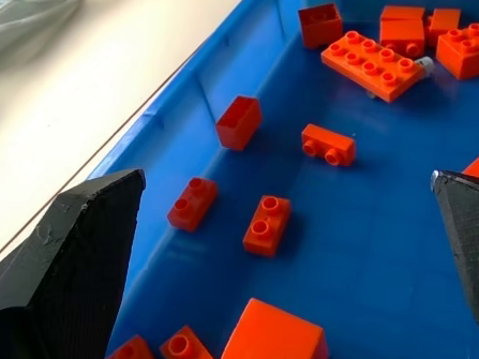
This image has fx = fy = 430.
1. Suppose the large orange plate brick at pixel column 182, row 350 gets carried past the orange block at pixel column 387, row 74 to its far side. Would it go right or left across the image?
right
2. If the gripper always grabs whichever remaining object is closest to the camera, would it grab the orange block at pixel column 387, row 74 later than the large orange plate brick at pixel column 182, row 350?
yes
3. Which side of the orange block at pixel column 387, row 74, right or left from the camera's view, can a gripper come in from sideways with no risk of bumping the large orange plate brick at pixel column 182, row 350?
right
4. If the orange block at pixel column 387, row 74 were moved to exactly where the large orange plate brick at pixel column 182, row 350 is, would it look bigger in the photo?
yes
